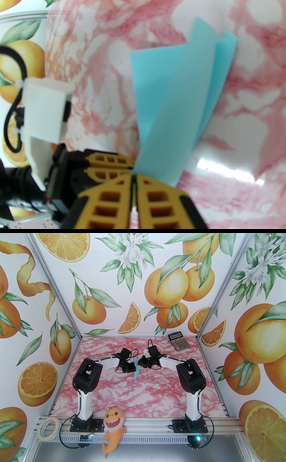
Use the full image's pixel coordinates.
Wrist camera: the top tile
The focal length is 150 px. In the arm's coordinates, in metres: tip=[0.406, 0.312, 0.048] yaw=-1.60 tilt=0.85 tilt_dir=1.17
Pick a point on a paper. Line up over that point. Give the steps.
Paper: pixel (174, 107)
Spot straight below the gripper: (176, 158)
Error right in the picture ≈ 0.014 m
Error up in the picture ≈ 0.051 m
Picture right, in the arm's axes = (cos(yaw), sin(yaw)) = (cos(-1.60), sin(-1.60)) = (-0.029, -1.000)
Picture up, in the arm's axes = (-sin(yaw), cos(yaw)) = (1.000, -0.029)
Move = error right · picture right + error up · picture up = 0.014 · (-0.029, -1.000) + 0.051 · (1.000, -0.029) = (0.051, -0.015) m
Goal = tip + move = (0.406, 0.312) + (0.051, -0.015) = (0.457, 0.297) m
Length of the move = √(0.051² + (-0.015)²) = 0.053 m
Lined up already (within 0.02 m)? 0.053 ≥ 0.02, so no
